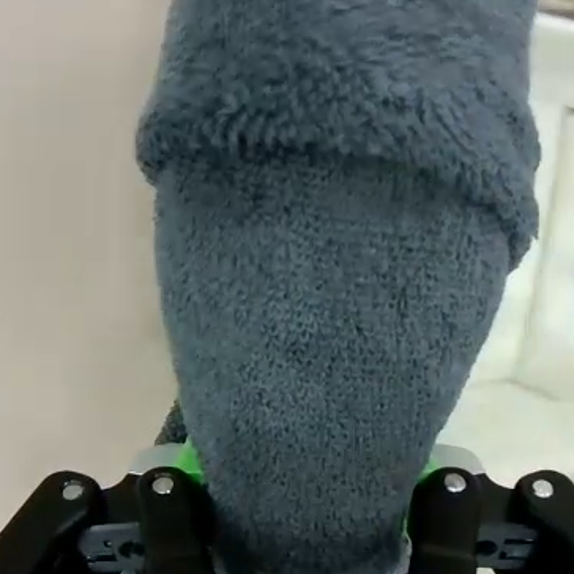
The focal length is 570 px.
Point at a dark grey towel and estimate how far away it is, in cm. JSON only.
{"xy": [338, 152], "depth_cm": 8.7}
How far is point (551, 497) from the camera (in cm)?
10.1
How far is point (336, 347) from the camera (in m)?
0.094
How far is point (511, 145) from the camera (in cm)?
9.3
